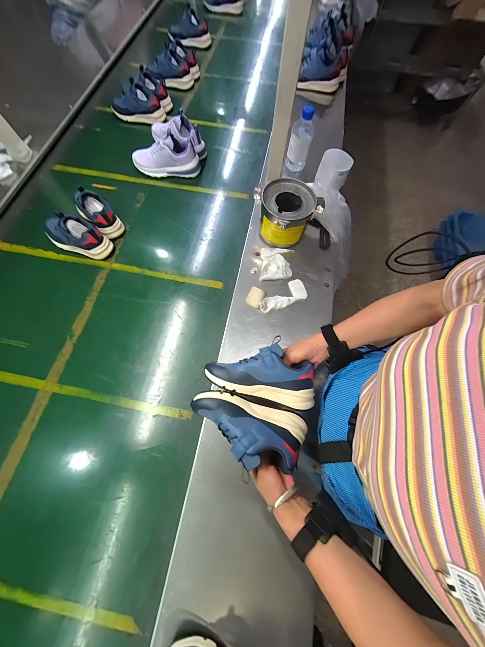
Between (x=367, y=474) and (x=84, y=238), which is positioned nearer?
(x=367, y=474)

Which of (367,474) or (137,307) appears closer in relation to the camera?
(367,474)

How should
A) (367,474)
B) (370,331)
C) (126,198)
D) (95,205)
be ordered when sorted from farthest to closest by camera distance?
1. (126,198)
2. (95,205)
3. (370,331)
4. (367,474)

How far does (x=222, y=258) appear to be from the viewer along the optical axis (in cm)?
66.3

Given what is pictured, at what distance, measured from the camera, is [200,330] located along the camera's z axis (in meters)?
0.581

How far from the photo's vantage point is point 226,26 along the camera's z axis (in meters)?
1.123

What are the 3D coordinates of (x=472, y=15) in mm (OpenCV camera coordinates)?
(1473, -1973, 1426)

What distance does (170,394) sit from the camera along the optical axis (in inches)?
20.71

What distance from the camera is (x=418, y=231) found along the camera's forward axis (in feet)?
4.906

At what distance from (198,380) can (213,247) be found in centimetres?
39.4

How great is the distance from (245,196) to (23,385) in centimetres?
80.9

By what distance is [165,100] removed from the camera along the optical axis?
839mm

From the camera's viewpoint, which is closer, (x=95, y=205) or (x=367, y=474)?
(x=367, y=474)

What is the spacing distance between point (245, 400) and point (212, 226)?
544 mm

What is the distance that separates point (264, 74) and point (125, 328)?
4.153 ft

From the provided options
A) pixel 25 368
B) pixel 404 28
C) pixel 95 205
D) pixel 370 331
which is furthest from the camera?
pixel 404 28

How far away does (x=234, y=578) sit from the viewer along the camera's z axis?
15.50 inches

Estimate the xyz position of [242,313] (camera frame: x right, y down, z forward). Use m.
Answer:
(0.000, -0.027, 0.578)

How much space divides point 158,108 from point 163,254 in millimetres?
616

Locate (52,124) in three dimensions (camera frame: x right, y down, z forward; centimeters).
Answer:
(-67.8, -71.1, 79.3)

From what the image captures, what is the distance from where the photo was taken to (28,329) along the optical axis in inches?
22.43

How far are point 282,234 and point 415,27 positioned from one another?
2.356 meters

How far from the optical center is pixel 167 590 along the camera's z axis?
0.388m
